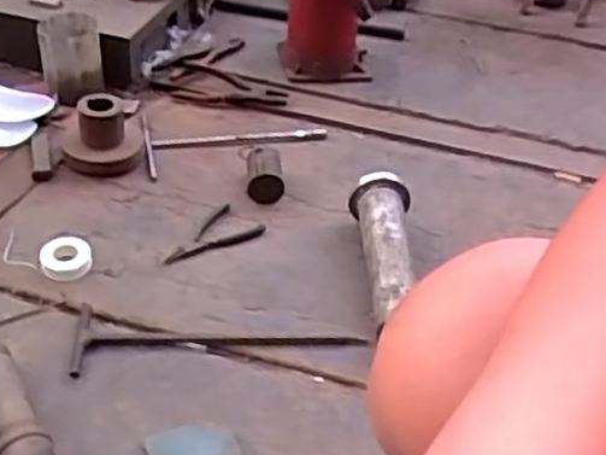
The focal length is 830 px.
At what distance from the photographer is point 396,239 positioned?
3.543 feet

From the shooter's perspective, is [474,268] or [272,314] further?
[272,314]

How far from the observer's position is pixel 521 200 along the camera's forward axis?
1311mm

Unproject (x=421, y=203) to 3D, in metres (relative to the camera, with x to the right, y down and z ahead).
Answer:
(0.182, -0.037, 1.284)

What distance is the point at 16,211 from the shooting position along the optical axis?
1.19m

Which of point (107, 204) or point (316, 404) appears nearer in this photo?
point (316, 404)

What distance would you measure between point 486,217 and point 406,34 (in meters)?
0.78

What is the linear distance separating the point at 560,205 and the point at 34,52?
1.02 m

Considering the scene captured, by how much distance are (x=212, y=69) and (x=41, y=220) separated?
57.9cm

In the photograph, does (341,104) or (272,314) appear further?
(341,104)

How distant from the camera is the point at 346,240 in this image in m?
1.19

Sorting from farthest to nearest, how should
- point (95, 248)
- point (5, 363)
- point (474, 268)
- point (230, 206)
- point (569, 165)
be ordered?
point (569, 165), point (230, 206), point (95, 248), point (5, 363), point (474, 268)

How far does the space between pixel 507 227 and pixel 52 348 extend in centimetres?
68.9

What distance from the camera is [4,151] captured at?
4.314ft

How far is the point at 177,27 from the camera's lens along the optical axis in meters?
1.79

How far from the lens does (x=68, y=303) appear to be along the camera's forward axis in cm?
103.7

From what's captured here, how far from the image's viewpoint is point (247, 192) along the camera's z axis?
1256 millimetres

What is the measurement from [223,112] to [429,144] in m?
0.38

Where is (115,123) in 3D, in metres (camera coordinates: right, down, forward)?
(-0.292, -0.161, 1.285)

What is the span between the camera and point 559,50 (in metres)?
1.91

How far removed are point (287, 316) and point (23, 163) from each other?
0.53 m

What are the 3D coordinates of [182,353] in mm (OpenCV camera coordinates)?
(-143, 149, 984)

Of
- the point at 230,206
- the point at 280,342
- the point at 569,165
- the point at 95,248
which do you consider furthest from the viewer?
the point at 569,165
